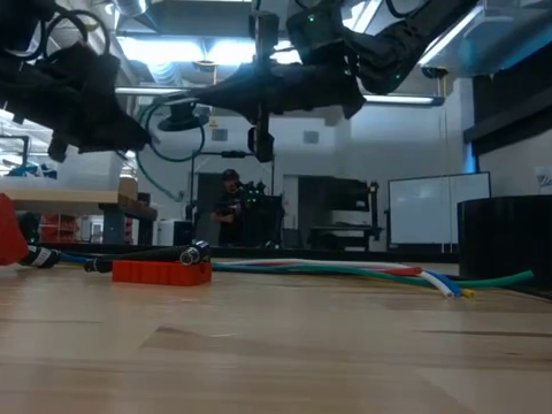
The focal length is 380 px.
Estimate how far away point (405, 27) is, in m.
0.46
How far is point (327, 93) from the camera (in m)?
0.48
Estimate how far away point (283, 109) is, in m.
0.47
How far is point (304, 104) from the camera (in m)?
0.48
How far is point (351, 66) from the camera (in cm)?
51.9
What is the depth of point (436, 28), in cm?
45.3
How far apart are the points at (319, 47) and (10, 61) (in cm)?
35.9
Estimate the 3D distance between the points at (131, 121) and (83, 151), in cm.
7.1
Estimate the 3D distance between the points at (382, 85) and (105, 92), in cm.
33.9
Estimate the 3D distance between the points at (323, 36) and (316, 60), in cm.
3.1
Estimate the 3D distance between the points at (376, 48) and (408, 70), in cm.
7.2
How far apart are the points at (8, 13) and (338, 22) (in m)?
0.39
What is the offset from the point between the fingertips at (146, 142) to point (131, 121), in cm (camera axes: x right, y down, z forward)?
-1.1, -2.0, -2.9
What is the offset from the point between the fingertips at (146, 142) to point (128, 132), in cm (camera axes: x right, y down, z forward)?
-1.3, -0.5, -3.5
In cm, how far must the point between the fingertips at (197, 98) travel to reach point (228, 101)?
3.9
